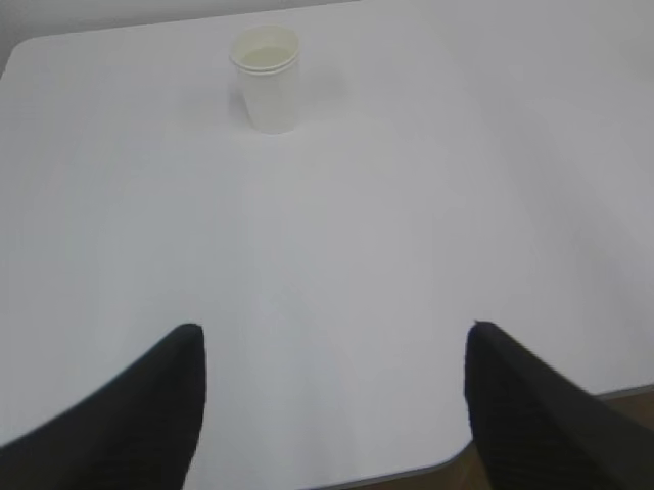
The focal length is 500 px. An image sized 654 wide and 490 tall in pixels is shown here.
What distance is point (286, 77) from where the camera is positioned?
1.564ft

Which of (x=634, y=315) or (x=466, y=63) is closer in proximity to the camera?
(x=634, y=315)

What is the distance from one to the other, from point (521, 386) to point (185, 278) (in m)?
0.365

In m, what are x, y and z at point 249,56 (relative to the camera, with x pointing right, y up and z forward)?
(-0.076, 0.170, 0.497)

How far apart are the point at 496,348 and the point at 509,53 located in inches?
22.83

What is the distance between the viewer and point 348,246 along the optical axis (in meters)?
0.435

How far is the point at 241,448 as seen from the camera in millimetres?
335

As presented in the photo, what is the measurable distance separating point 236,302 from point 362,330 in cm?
10.3

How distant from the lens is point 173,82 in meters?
0.590

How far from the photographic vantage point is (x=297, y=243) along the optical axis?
439 millimetres

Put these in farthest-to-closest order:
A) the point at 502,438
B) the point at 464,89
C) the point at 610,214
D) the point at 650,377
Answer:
1. the point at 464,89
2. the point at 610,214
3. the point at 650,377
4. the point at 502,438

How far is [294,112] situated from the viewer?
52.5cm

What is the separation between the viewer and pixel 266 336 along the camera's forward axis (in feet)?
1.262

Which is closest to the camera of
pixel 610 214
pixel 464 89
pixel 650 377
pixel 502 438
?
pixel 502 438

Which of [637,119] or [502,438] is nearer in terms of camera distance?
[502,438]

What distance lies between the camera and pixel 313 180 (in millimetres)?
487

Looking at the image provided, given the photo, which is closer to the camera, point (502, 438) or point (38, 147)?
point (502, 438)

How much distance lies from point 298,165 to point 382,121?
0.353 feet

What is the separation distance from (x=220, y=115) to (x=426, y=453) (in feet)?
1.291

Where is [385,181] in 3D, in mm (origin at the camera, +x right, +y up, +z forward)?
(56, 46, 483)

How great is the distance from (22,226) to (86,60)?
0.260 metres

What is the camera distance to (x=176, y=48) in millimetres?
632

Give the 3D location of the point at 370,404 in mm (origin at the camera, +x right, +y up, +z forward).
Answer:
(30, -122, 349)
